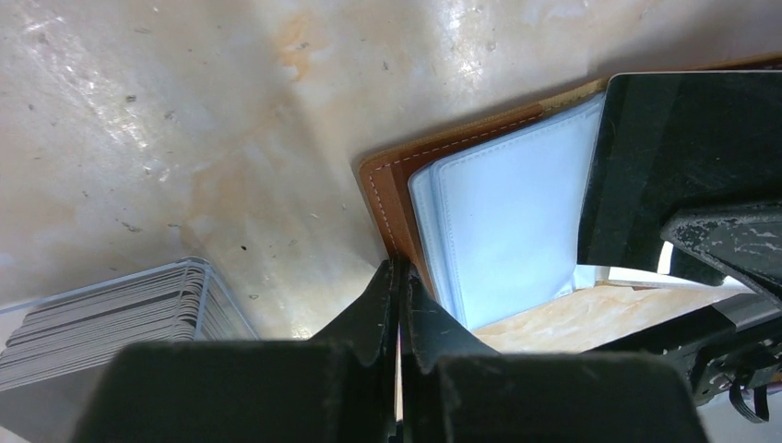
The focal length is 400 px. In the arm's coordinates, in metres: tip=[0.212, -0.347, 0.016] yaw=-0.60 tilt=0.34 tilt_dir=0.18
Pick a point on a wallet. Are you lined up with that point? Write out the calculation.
Wallet: pixel (389, 166)
Where the gripper would land: (395, 266)
Offset right in the image ≈ -0.003 m
Offset up in the image ≈ 0.045 m
Image right, in the arm's axes = (cos(yaw), sin(yaw)) = (cos(-0.60), sin(-0.60)) = (0.825, -0.565)
Image up, in the arm's axes = (-sin(yaw), cos(yaw)) = (0.565, 0.825)
Move = offset right · image right + offset up · image up = -0.003 · (0.825, -0.565) + 0.045 · (0.565, 0.825) = (0.023, 0.039) m
Target = tip + move = (0.212, -0.347) + (0.023, 0.039) = (0.235, -0.308) m
Distance to move = √(0.023² + 0.039²) = 0.045 m
Lined up (within 0.02 m)? 0.045 ≥ 0.02, so no
